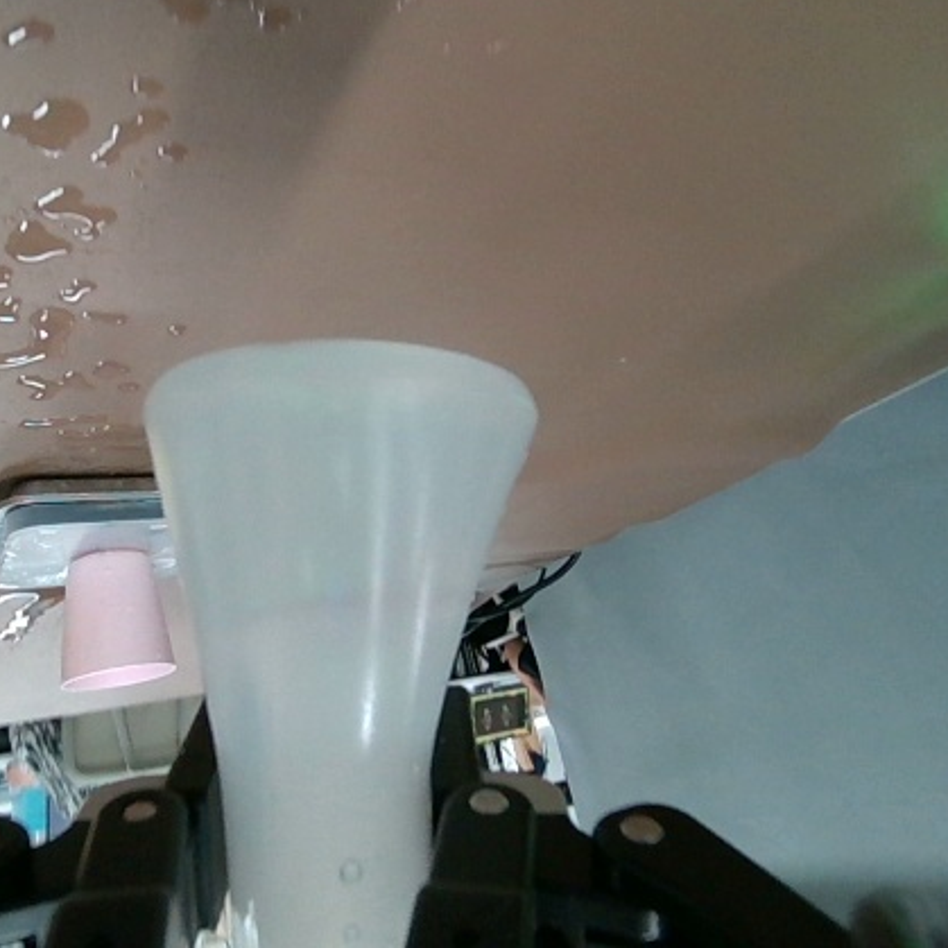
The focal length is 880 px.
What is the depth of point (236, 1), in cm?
26.3
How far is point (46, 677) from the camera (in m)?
1.260
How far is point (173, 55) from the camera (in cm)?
27.6
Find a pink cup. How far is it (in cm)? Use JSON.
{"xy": [114, 625], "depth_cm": 57.8}
